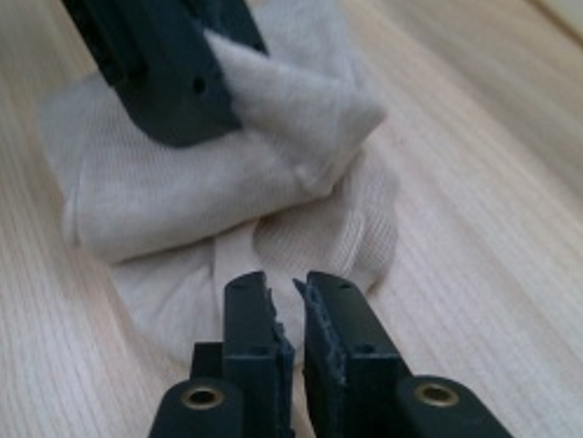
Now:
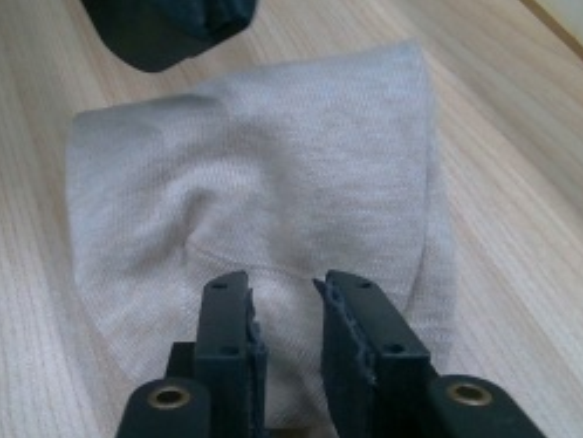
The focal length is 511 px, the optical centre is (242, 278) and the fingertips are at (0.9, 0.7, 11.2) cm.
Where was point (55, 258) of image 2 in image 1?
[50, 245]
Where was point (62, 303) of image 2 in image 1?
[58, 284]
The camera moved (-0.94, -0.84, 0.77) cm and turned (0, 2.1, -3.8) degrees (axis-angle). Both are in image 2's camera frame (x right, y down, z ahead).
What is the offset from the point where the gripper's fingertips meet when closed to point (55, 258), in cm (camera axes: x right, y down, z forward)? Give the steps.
In image 1: (50, 245)
Lens distortion: small
Corrected for the turn = (50, 245) rotated by (0, -2.1, 3.8) degrees = (31, 231)
Shift in y = 231 − 258 = -27 px
Pixels from centre = 231 − 278 = -47 px
Depth = (focal length × move down − pixels from centre × move ahead) ÷ shift = (511 × (-0.84) − (-47) × 0.77) ÷ (-27) = (-429.24 − (-36.19)) ÷ (-27) = -393.05 ÷ (-27) = 14.6 cm
Right of the camera = (x − centre x) × depth ÷ focal length = (55 − 242) × 14.6 ÷ 511 = -5.3 cm
Down from the camera = (y − centre y) × depth ÷ focal length = (258 − 278) × 14.6 ÷ 511 = -0.6 cm
Offset = (right, down, depth) − fingertips = (-5.3, -0.6, 14.6) − (0.9, 0.7, 11.2) = (-6.2, -1.3, 3.4) cm
Would closing now pinch that exact spot? no
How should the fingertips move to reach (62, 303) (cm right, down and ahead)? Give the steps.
In image 1: (58, 284)
Lens distortion: small
Corrected for the turn = (58, 284) rotated by (0, -2.1, 3.8) degrees = (37, 271)
Shift in y = 271 − 303 = -32 px
Pixels from centre = 271 − 278 = -7 px
Depth = (focal length × move down − pixels from centre × move ahead) ÷ shift = (511 × (-0.84) − (-7) × 0.77) ÷ (-32) = (-429.24 − (-5.39)) ÷ (-32) = -423.85 ÷ (-32) = 13.2 cm
Right of the camera = (x − centre x) × depth ÷ focal length = (62 − 242) × 13.2 ÷ 511 = -4.6 cm
Down from the camera = (y − centre y) × depth ÷ focal length = (303 − 278) × 13.2 ÷ 511 = 0.6 cm
Offset = (right, down, depth) − fingertips = (-4.6, 0.6, 13.2) − (0.9, 0.7, 11.2) = (-5.5, -0.1, 2.0) cm
Would closing now pinch that exact spot? no
